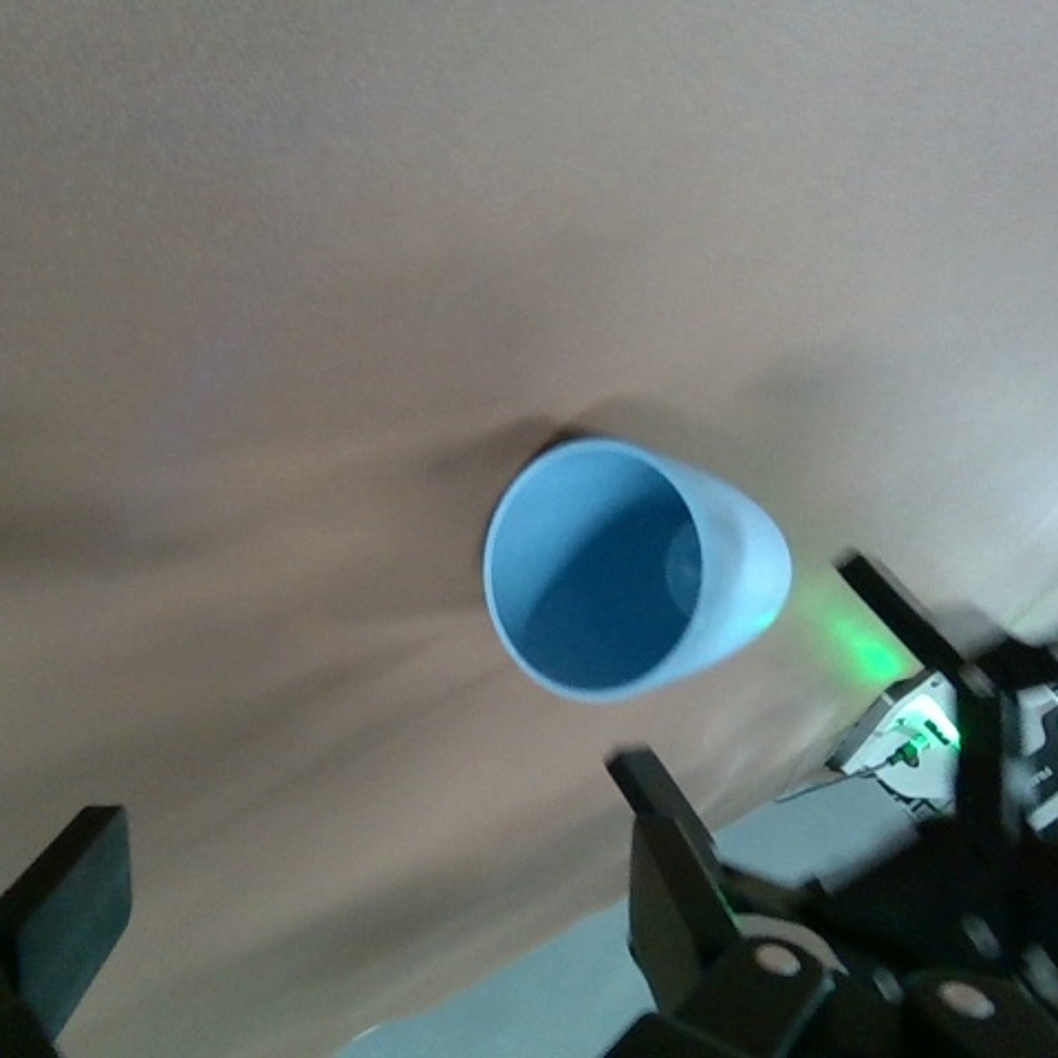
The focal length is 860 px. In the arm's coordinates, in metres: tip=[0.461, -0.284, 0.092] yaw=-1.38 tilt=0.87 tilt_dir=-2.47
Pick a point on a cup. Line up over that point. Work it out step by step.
Cup: at (679, 563)
Spot straight below the gripper: (206, 531)
Error right in the picture ~ 0.168 m
Error up in the picture ~ -0.094 m
Picture right, in the arm's axes = (cos(yaw), sin(yaw)) = (cos(-1.38), sin(-1.38)) = (0.190, -0.982)
Picture up, in the arm's axes = (-sin(yaw), cos(yaw)) = (0.982, 0.190)
Move = error right * picture right + error up * picture up = 0.168 * (0.190, -0.982) + (-0.094) * (0.982, 0.190) = (-0.060, -0.183) m
Target = tip + move = (0.461, -0.284) + (-0.060, -0.183) = (0.401, -0.467) m
Length of the move = sqrt((-0.060)**2 + (-0.183)**2) = 0.193 m
Lined up before the move (within 0.02 m)? 0.193 >= 0.02, so no
